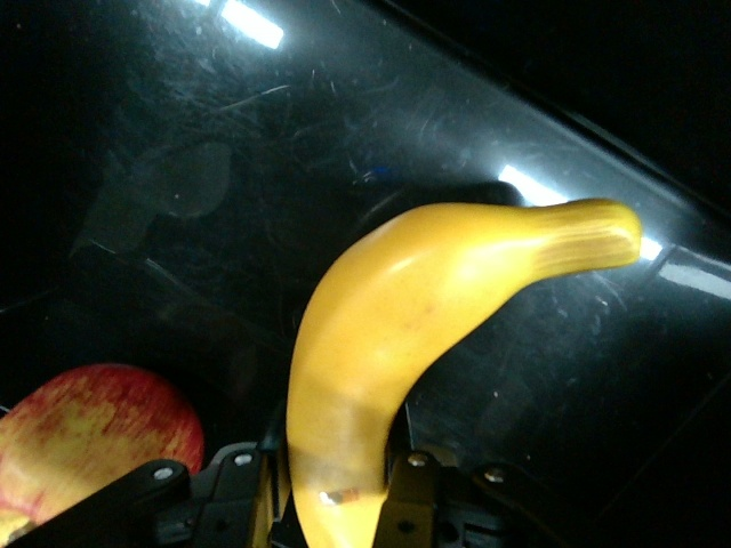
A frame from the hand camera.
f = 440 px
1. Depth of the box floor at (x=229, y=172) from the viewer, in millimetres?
Roughly 158 millimetres.
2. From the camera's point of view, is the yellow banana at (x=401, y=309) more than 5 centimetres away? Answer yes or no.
yes
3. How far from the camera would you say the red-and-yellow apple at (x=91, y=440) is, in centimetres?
Around 13.3 centimetres.
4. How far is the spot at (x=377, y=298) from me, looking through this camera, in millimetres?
It's roughly 114 millimetres from the lens.
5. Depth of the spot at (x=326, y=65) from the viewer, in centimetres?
That's 14.7 centimetres.
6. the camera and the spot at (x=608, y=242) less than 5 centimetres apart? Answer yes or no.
no
